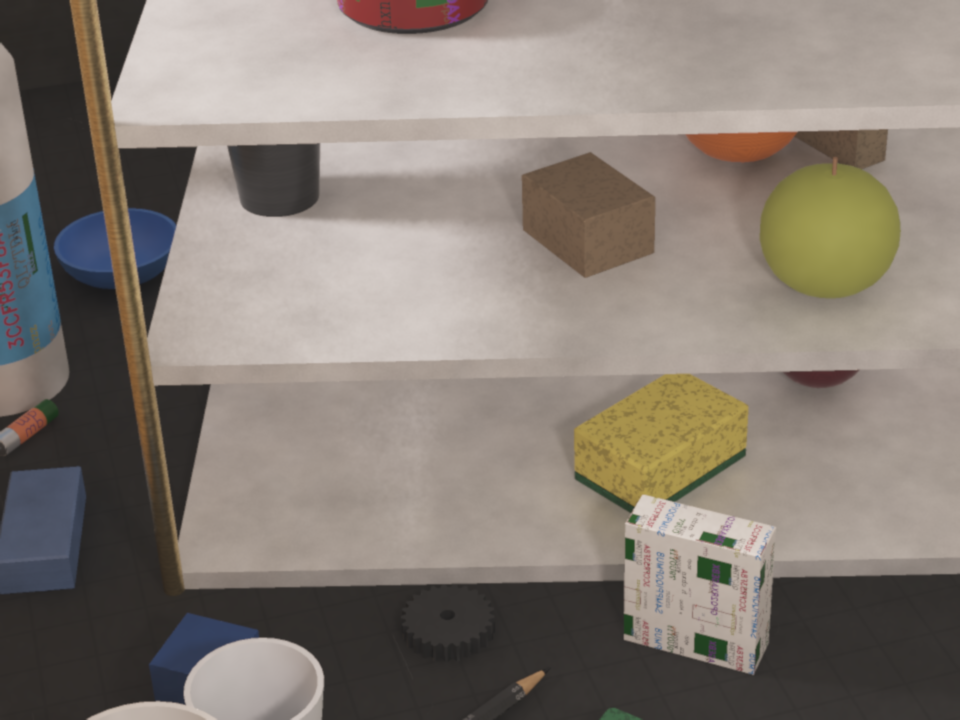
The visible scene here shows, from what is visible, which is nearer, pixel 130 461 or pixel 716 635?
pixel 716 635

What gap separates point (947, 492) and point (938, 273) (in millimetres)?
149

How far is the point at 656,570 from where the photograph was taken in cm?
108.6

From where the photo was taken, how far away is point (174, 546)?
115.1 centimetres

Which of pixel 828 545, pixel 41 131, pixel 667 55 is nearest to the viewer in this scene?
pixel 667 55

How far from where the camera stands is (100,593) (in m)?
1.173

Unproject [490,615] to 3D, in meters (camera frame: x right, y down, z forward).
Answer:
(0.006, 0.145, 1.129)

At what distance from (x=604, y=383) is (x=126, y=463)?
0.316 m

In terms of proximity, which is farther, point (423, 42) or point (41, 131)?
point (41, 131)

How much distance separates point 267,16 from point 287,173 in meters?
0.120

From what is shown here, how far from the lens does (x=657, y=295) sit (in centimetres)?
112.8

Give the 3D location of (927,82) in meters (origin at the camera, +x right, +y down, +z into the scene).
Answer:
(0.228, -0.142, 1.013)

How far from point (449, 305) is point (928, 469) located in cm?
32.6

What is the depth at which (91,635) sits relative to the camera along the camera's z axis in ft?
3.749

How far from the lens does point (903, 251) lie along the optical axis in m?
1.159

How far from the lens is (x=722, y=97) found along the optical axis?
1.007 m

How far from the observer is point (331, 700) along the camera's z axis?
3.584 feet

